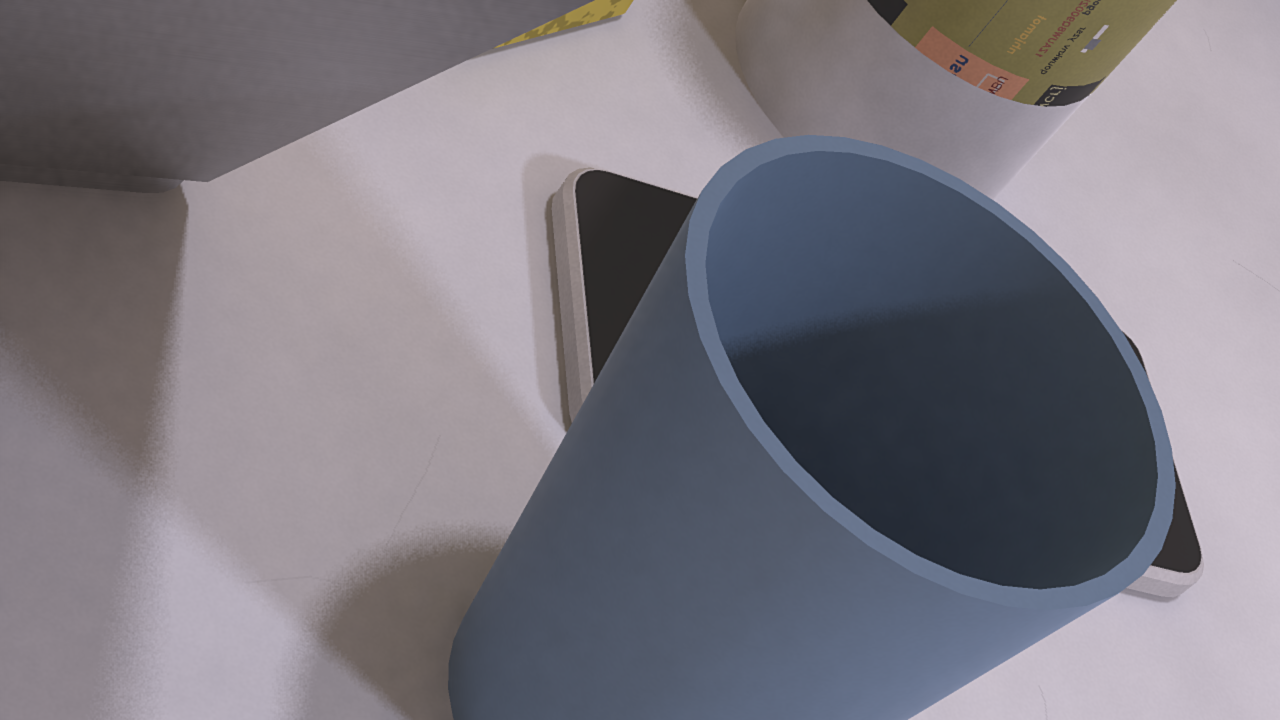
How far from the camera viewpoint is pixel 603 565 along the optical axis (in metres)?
0.289

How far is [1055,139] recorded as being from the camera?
0.530 metres

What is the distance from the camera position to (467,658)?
1.085 ft

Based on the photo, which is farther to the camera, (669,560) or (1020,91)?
(1020,91)

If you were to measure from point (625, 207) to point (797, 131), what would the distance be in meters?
0.068

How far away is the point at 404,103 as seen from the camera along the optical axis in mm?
419

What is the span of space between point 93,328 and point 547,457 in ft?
0.275

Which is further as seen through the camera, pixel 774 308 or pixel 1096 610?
pixel 1096 610

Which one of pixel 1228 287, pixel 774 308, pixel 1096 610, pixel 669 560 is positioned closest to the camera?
pixel 669 560

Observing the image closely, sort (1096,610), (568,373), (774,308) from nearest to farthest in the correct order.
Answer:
1. (774,308)
2. (568,373)
3. (1096,610)

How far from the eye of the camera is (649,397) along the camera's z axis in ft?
0.900

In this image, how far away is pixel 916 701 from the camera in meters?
0.287

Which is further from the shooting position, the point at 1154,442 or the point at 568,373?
the point at 568,373

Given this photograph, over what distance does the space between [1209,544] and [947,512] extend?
15.4cm

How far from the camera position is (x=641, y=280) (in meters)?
0.408

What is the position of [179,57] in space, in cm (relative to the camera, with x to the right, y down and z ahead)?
(-6.3, -4.1, 28.6)

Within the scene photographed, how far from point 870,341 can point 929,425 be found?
0.016 meters

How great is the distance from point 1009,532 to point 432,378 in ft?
0.376

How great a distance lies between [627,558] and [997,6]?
19.6 centimetres

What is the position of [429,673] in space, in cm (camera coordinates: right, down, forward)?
(-3.4, 5.1, 33.8)

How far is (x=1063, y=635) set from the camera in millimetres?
418

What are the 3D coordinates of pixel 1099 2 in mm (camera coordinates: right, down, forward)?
(95, -74, 432)

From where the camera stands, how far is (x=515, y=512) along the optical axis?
14.48 inches
